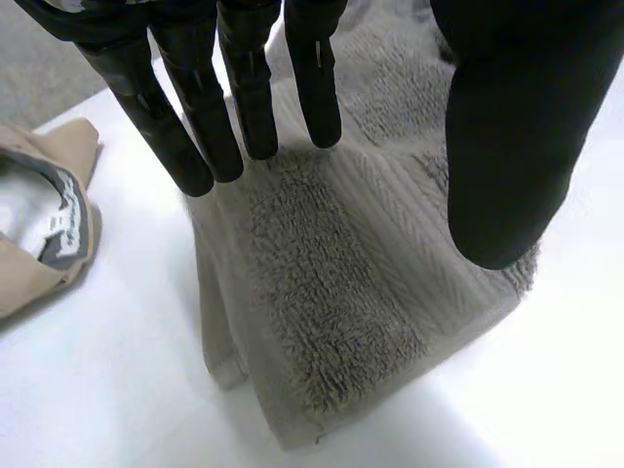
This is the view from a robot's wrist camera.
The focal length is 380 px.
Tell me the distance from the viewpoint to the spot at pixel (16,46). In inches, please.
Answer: 18.6 in
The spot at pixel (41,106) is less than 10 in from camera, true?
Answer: no
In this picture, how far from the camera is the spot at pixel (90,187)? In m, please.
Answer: 0.312 m
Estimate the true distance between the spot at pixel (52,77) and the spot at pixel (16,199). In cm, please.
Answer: 32.3 cm
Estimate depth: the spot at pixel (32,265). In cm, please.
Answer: 22.1 cm
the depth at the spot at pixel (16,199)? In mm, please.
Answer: 276 mm
